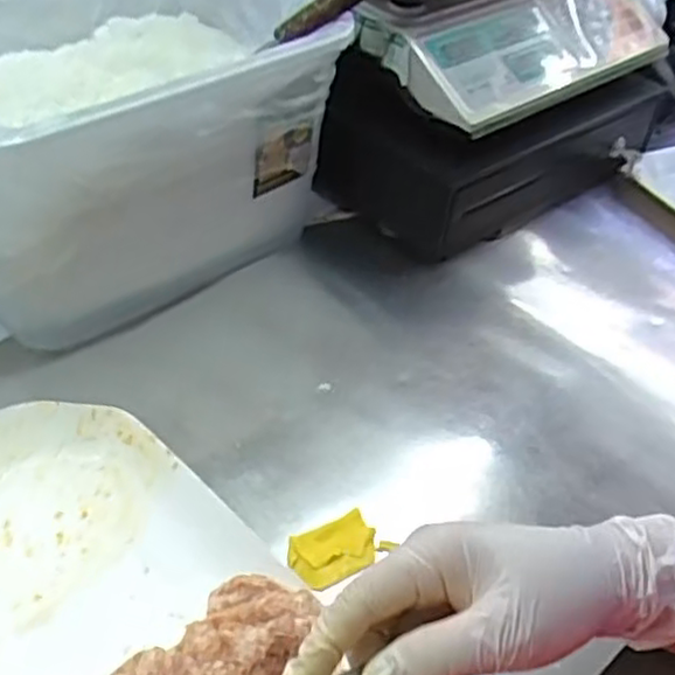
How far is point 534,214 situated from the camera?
946 millimetres

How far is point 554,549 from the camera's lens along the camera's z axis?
31.4 centimetres

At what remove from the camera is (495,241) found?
89.6 cm

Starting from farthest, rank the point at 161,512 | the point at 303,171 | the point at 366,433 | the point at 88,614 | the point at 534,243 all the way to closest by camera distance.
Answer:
the point at 534,243, the point at 303,171, the point at 366,433, the point at 161,512, the point at 88,614

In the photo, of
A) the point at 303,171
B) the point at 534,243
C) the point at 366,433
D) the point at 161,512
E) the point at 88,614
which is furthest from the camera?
the point at 534,243

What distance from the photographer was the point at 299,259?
0.839 metres

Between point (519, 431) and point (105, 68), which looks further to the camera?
point (105, 68)

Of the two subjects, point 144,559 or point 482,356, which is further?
point 482,356

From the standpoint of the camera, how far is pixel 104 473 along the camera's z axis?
22.69 inches

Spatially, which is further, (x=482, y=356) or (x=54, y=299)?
(x=482, y=356)

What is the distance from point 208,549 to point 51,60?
0.536 meters

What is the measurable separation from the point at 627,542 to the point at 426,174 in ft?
1.711

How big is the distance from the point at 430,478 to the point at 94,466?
259 mm

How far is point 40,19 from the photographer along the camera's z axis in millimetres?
789

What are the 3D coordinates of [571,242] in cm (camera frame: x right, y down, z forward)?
(26.5, -10.4, 93.2)

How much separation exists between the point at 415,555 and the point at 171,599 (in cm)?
26.2

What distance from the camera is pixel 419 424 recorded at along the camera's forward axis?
0.668 metres

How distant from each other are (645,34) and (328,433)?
627 millimetres

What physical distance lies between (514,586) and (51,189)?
44.6 centimetres

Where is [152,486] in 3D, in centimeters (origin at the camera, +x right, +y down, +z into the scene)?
(-13.3, 10.7, 55.7)

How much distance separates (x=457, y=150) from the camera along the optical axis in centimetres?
78.6

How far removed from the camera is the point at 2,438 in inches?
22.53

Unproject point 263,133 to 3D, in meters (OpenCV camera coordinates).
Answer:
(-0.065, -0.176, 0.723)
